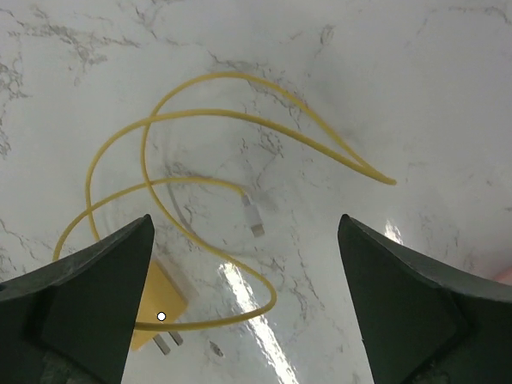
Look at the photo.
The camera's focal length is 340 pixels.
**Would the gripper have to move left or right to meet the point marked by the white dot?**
left

